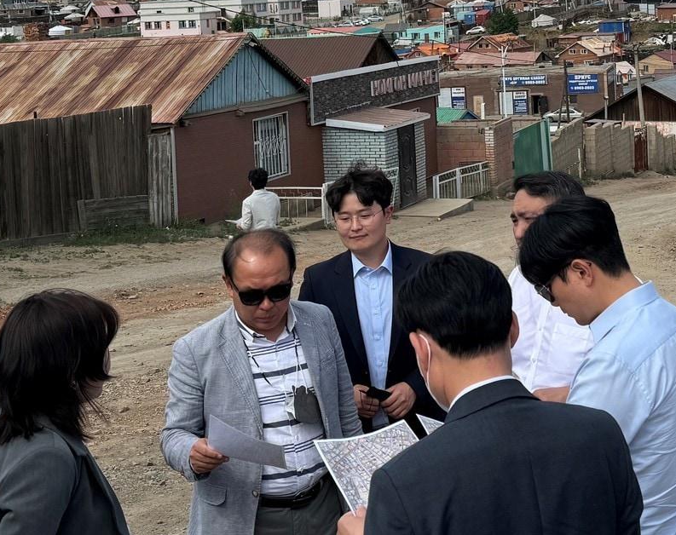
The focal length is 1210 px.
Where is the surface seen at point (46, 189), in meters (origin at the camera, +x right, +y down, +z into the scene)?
(-4.67, -1.25, 19.38)

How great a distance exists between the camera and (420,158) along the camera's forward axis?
32503mm

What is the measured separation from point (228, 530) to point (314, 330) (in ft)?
2.34

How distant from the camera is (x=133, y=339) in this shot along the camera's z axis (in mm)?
12086

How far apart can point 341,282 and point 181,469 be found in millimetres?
1071

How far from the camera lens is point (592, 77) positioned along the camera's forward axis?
6718cm

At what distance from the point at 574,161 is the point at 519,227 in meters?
34.7

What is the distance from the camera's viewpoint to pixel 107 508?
307cm

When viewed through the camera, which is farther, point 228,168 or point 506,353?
point 228,168

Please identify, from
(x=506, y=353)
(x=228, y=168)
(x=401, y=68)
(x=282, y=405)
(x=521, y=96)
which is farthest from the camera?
(x=521, y=96)

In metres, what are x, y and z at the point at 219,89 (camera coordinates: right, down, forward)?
(-2.39, -3.58, 24.37)

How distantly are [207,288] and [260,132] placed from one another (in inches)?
441

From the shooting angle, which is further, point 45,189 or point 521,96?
point 521,96

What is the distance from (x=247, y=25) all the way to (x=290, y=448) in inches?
3047

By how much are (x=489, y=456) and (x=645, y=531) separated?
100 centimetres

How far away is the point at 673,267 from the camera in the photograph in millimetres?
18037

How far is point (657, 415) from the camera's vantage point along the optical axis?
3014 millimetres

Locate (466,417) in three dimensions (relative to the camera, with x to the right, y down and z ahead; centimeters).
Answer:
(25, 29, 236)

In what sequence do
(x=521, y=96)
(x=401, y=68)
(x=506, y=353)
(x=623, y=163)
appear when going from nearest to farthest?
(x=506, y=353)
(x=401, y=68)
(x=623, y=163)
(x=521, y=96)

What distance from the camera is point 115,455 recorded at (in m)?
7.77

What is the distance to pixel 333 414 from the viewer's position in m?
4.03

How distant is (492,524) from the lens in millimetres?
2308

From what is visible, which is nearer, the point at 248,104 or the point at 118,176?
the point at 118,176
